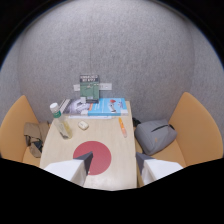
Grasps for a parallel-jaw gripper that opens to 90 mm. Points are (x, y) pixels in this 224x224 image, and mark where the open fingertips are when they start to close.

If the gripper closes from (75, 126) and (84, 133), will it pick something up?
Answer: No

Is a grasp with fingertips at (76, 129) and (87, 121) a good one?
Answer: Yes

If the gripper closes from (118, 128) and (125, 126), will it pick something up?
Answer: Yes

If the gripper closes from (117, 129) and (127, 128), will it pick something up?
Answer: Yes

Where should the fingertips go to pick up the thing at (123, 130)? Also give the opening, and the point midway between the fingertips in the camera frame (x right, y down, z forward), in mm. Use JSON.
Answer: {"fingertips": [[118, 127], [125, 126]], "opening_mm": 42, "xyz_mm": [56, 83, 484]}

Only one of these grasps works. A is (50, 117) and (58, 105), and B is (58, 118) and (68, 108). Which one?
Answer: A

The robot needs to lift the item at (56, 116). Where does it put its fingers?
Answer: [[50, 115], [62, 109]]

